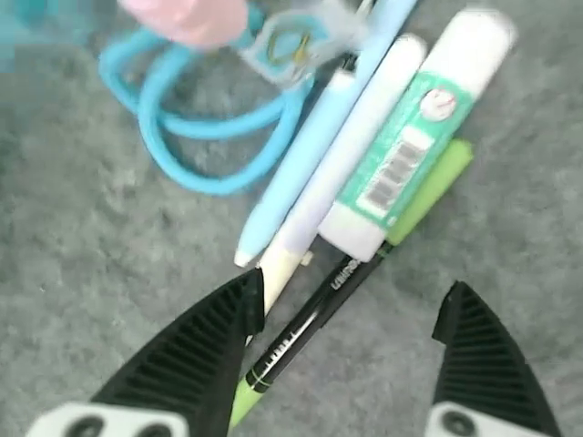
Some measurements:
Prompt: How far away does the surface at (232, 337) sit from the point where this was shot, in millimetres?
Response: 100 millimetres

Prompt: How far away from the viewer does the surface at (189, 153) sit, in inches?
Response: 5.5 inches

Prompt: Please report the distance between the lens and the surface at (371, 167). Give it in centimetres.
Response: 12.9 centimetres

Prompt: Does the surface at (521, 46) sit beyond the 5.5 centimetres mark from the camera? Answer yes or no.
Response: yes

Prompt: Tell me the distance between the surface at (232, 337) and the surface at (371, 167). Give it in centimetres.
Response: 6.6 centimetres

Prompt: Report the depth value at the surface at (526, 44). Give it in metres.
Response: 0.134 metres

